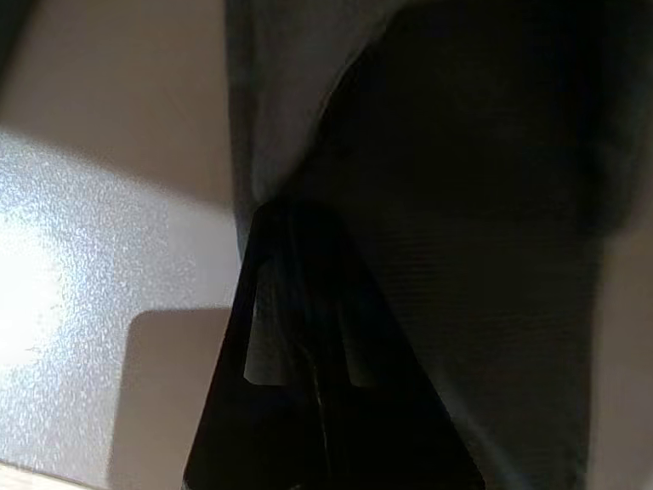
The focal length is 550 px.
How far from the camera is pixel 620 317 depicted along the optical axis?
0.163 metres

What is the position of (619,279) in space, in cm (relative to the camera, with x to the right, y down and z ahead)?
(8.1, 1.0, 16.6)

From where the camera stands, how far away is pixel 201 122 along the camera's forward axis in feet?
0.414

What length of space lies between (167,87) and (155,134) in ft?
0.039

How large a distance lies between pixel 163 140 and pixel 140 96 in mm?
12

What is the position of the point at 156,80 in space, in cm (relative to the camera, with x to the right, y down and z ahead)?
(-4.0, -3.9, 12.4)

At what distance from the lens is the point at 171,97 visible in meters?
0.125

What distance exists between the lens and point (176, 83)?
125 millimetres

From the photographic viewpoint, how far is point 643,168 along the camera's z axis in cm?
15.8

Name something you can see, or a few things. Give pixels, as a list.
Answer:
- dark footbed (472, 287)

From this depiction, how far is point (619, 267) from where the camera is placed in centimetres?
16.5

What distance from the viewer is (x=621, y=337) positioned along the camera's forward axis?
161 millimetres

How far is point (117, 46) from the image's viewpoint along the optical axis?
12.1 centimetres

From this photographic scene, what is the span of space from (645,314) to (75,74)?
16.3 centimetres

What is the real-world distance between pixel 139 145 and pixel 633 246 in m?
0.138
